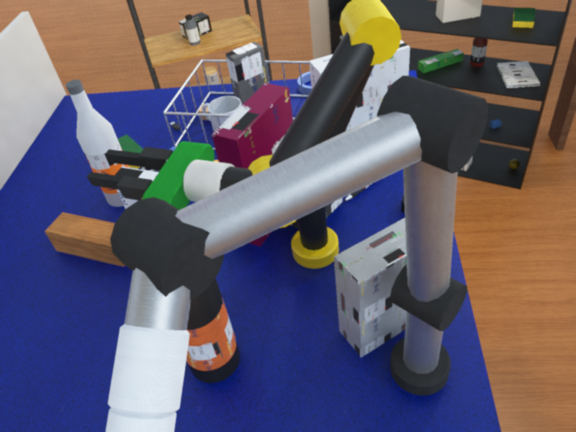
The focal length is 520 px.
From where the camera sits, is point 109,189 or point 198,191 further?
point 109,189

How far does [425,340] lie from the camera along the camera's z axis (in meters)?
0.735

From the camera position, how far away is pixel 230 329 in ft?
2.732

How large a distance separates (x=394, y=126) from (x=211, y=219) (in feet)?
0.588

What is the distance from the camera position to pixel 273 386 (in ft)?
2.785

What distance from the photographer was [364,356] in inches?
34.21

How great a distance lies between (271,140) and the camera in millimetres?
996

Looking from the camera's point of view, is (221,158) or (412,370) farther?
(221,158)

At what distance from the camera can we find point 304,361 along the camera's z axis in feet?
2.873

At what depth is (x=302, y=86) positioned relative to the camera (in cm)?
144.7

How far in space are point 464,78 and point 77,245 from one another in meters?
1.702

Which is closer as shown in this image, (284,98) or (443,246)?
(443,246)

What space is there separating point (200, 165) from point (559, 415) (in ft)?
4.703

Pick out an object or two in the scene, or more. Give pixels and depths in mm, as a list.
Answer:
- bottle [95, 138]: 1090 mm
- box [247, 70]: 1361 mm
- block [83, 237]: 1063 mm

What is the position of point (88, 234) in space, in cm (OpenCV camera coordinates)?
(-40.9, 3.8, 106.9)

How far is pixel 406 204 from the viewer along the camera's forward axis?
55.8 centimetres

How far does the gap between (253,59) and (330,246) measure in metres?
0.605

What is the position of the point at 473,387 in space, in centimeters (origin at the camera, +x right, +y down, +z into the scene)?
(28.8, 26.6, 81.0)
